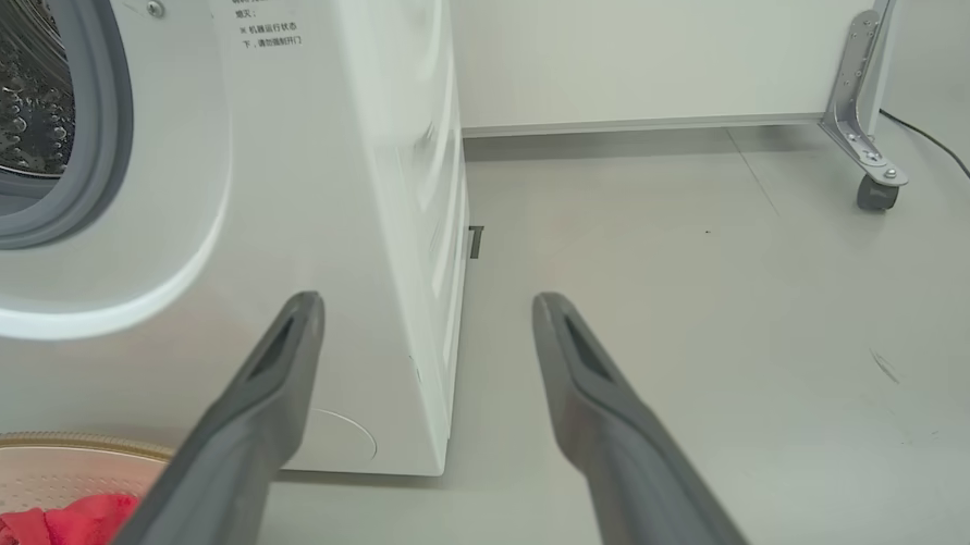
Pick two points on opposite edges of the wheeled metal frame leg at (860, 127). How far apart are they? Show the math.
True size ≈ 25.1 cm
Edge pixels: (846, 40), (873, 208)
Size in pixels = √((873 − 846)² + (208 − 40)²) = 170 px
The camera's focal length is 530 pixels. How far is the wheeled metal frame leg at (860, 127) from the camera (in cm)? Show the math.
Distance = focal length × true size / size in pixels = 530 × 25.1 / 170 = 78.3 cm
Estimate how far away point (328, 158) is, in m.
0.294
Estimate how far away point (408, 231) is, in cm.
38.3
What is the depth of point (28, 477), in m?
0.477
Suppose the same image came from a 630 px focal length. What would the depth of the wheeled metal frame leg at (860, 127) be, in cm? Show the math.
Distance = focal length × true size / size in pixels = 630 × 25.1 / 170 = 93.0 cm
